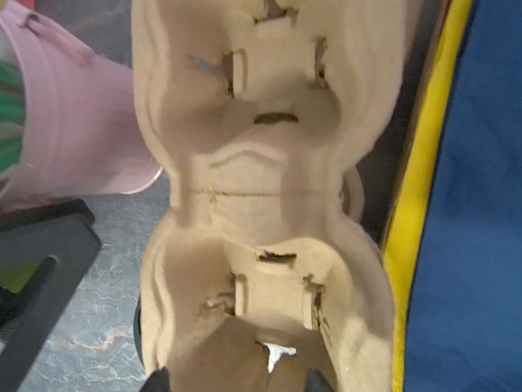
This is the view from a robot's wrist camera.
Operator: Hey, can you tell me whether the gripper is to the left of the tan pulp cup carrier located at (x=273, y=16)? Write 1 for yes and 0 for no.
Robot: 1
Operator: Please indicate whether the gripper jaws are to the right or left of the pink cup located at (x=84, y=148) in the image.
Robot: right
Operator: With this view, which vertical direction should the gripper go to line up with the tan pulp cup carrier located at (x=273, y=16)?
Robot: up
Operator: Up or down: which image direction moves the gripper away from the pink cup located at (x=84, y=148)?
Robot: down
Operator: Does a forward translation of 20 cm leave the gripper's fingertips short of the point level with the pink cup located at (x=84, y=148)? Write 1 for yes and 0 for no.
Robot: 0
